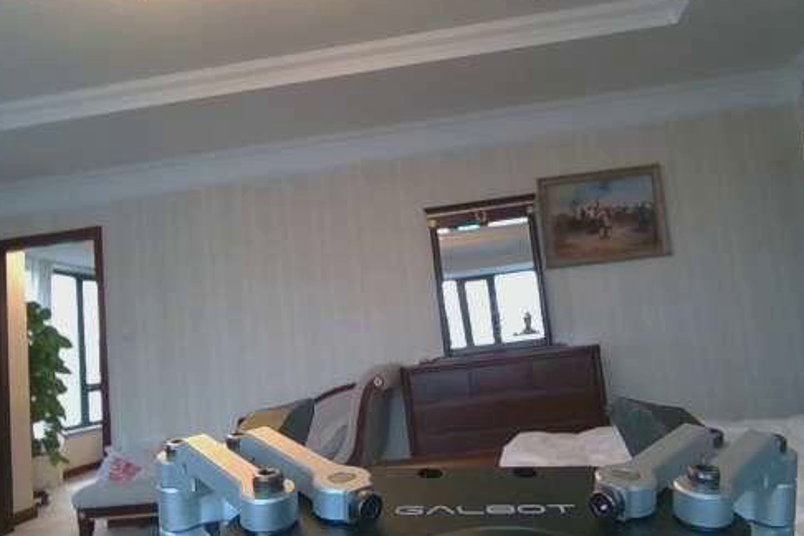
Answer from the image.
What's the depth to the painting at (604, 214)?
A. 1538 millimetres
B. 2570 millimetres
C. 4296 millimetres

C. 4296 millimetres

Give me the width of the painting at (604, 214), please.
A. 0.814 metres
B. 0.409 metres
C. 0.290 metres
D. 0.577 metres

A. 0.814 metres

